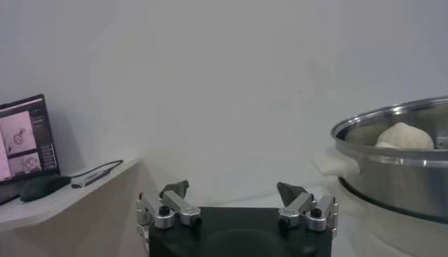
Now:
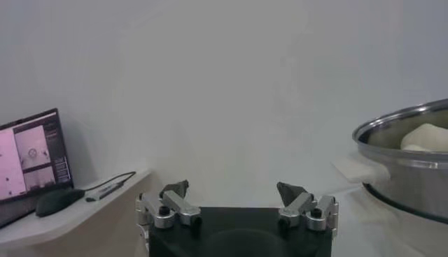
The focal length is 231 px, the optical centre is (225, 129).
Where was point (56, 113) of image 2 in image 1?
[42, 99]
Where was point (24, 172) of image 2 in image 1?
[9, 157]
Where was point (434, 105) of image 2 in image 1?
[408, 105]
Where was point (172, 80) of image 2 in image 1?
[162, 70]
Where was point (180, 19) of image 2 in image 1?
[172, 9]
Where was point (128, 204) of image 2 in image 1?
[115, 192]
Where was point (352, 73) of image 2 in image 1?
[338, 71]
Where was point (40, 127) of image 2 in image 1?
[26, 112]
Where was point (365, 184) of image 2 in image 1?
[339, 178]
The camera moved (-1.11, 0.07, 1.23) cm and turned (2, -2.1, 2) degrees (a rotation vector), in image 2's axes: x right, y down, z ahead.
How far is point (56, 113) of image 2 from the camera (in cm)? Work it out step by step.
Match in image 1: (42, 99)
Lens distortion: small
Corrected for the turn = (42, 99) rotated by (-2, 2.1, -2) degrees = (55, 114)
Shift in x = 55 - 56 = -1 px, too small to triangulate
Depth by eye ≈ 68.9 cm
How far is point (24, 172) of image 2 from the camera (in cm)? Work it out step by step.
Match in image 1: (9, 157)
Lens distortion: small
Corrected for the turn = (9, 157) rotated by (-2, 2.1, -2) degrees = (24, 171)
Shift in y = 171 - 172 = -1 px, too small to triangulate
Depth by eye ≈ 72.7 cm
